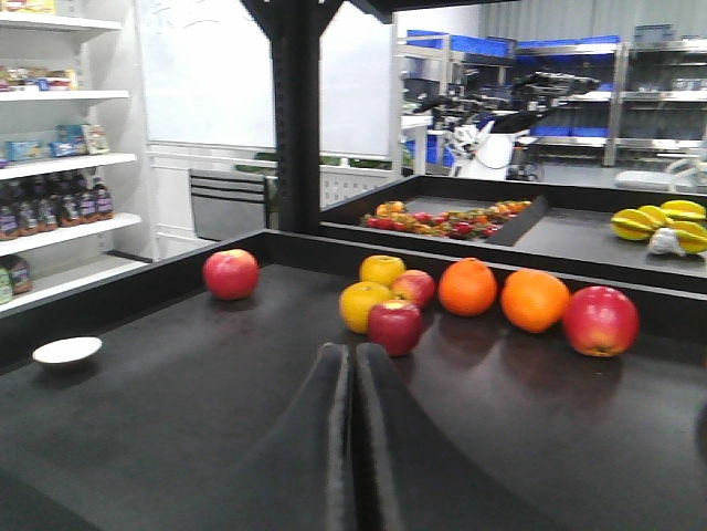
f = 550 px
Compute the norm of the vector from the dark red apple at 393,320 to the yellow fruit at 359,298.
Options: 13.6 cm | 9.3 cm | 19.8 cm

9.3 cm

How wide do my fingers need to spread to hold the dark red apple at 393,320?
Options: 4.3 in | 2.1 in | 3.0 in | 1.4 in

3.0 in

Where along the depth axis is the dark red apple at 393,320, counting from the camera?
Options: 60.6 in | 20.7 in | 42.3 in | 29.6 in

29.6 in

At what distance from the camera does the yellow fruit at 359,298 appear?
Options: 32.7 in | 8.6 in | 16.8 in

32.7 in

